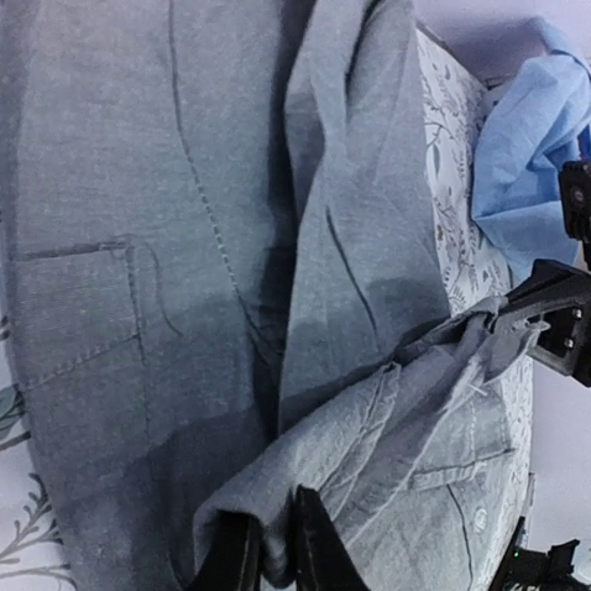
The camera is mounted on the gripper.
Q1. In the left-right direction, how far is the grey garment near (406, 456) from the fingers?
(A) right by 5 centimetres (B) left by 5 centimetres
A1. A

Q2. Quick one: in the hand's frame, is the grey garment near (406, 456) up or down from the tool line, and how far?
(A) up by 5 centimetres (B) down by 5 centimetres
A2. B

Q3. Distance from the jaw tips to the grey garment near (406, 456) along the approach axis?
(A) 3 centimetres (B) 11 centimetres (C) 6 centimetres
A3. C

